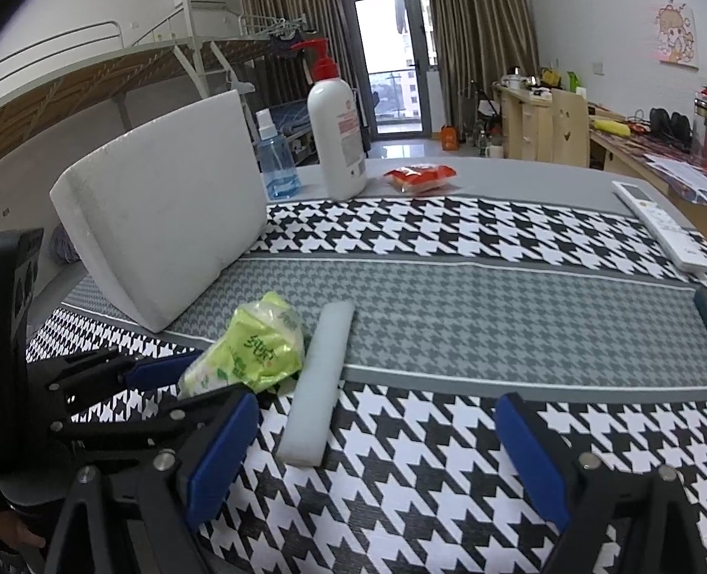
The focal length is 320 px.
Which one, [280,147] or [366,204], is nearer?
[366,204]

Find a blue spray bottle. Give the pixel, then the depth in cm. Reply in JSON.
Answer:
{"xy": [277, 162], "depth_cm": 40.7}

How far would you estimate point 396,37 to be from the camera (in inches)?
114.84

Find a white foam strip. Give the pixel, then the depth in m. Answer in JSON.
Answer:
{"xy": [318, 384], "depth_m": 0.164}

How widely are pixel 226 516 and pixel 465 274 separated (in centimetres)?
22.2

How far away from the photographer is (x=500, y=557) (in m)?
0.083

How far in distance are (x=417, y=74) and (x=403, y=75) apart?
0.181 meters

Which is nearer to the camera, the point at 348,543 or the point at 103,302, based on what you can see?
the point at 348,543

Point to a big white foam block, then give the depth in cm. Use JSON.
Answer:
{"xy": [163, 225], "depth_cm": 22.8}

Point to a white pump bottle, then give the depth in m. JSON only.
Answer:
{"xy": [335, 137], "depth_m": 0.331}

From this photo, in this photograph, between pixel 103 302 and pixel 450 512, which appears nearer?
pixel 450 512

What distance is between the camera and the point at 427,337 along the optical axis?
18.8 cm

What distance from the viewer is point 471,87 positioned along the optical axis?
279.0 cm

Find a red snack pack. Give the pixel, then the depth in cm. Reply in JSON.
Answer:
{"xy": [419, 177], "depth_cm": 34.0}

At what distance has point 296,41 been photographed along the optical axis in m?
2.327

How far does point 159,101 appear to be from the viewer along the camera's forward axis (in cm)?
221.8

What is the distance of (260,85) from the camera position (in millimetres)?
3430

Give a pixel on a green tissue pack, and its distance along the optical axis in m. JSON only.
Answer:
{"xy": [251, 353], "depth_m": 0.169}

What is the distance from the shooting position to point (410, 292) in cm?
22.5

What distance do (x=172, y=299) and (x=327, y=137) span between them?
0.234 m

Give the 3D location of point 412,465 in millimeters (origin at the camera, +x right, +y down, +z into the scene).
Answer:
(26, 83, 128)

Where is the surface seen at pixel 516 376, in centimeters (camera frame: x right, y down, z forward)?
(8.9, 4.8, 15.3)

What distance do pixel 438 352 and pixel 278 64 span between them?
4.368 metres
